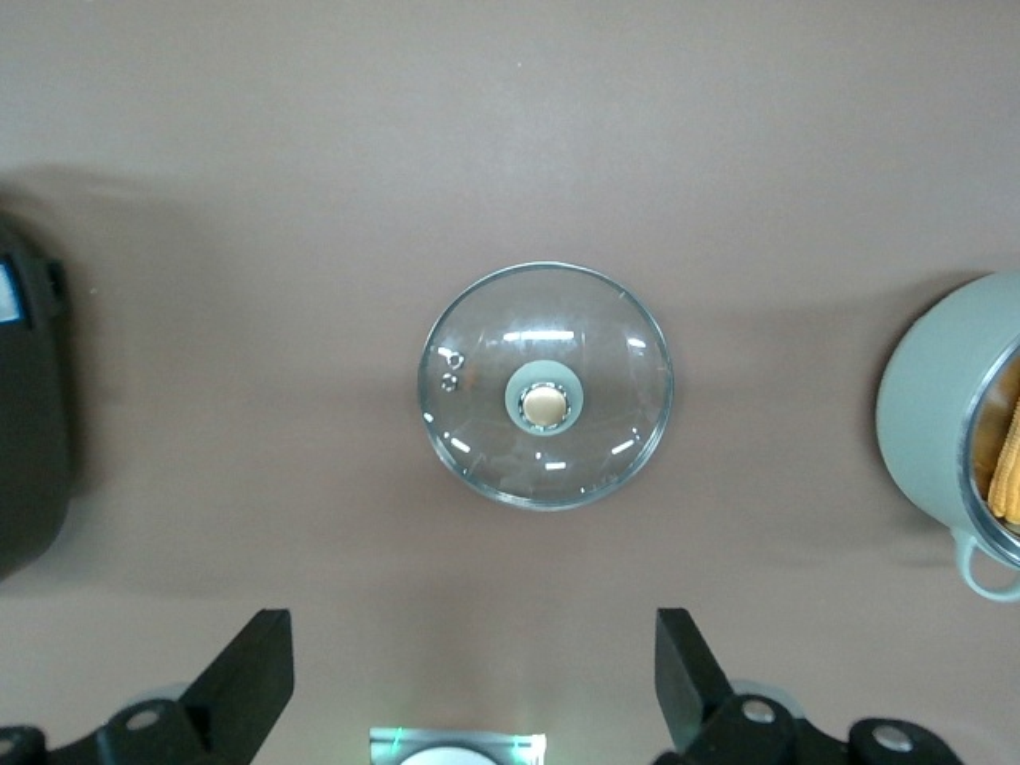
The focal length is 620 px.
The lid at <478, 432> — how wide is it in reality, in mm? The width of the lid at <478, 432> is 237 millimeters.
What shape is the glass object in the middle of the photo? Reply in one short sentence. The glass object is round.
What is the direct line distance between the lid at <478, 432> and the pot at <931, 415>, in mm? As the crow flies, the lid at <478, 432> to the pot at <931, 415> is 381 millimeters.
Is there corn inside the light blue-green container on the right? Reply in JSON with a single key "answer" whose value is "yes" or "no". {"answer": "yes"}
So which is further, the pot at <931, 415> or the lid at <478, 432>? Ranking the pot at <931, 415> and the lid at <478, 432> by depth, the farther comes out as the lid.
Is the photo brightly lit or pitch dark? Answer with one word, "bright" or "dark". bright
